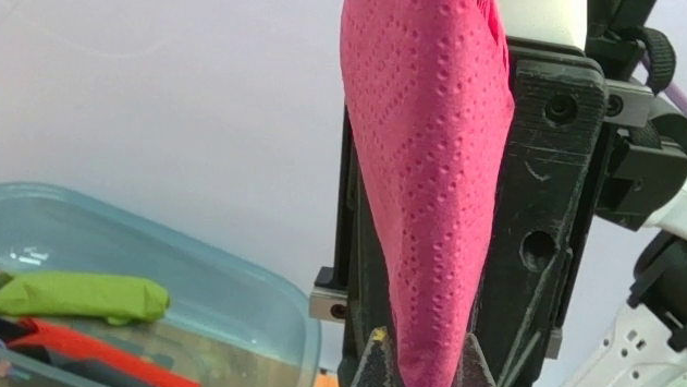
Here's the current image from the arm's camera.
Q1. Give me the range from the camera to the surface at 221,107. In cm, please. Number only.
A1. 75.9

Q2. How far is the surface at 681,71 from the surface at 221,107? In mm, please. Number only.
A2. 486

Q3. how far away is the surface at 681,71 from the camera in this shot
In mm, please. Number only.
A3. 730

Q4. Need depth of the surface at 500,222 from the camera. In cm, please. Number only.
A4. 16.8

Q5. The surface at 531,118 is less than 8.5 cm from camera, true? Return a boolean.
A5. false

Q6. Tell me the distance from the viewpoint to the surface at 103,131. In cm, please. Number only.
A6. 77.0

